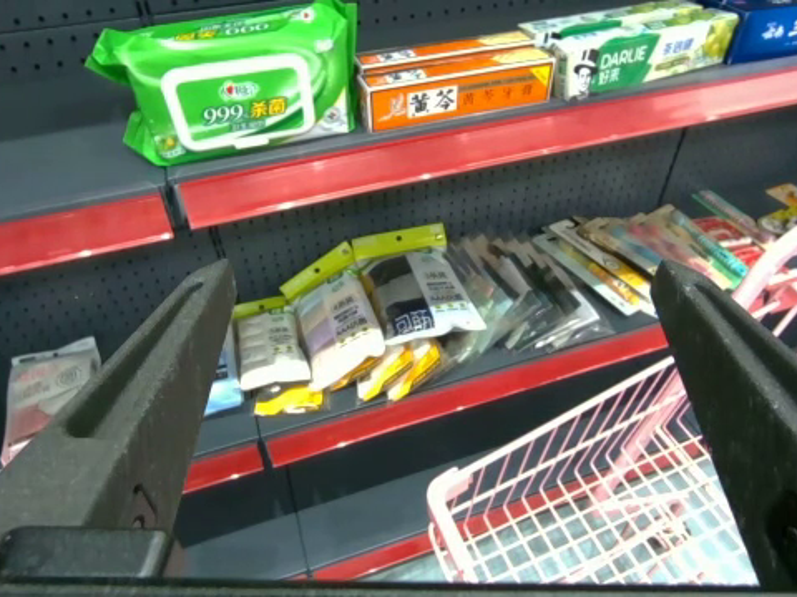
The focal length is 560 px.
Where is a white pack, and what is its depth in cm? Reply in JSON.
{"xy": [273, 364], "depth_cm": 78.5}
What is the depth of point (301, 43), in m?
0.440
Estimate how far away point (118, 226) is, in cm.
46.1
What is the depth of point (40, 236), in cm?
44.8
